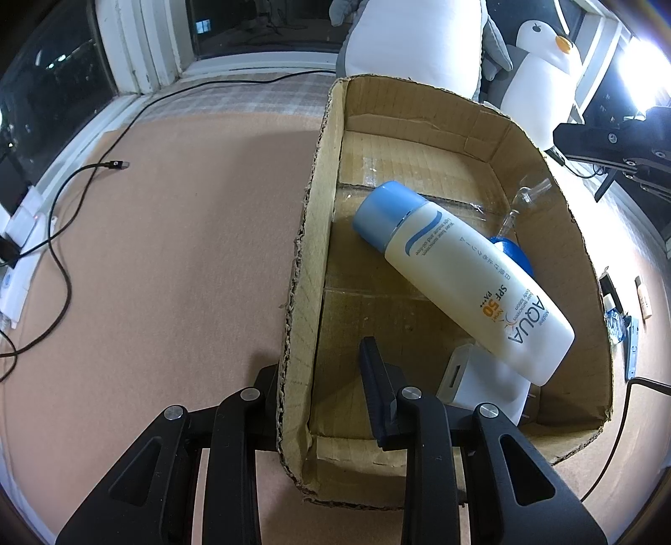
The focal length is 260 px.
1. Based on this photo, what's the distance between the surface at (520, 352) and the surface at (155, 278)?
roughly 8.6 inches
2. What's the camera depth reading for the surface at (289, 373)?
About 3.0 inches from the camera.
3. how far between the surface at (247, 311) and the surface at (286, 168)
Roughly 4.7 inches.
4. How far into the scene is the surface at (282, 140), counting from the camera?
It's about 8.3 inches away.
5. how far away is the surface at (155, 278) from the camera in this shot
Approximately 5.8 inches.
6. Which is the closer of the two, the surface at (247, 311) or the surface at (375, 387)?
The surface at (375, 387) is closer.
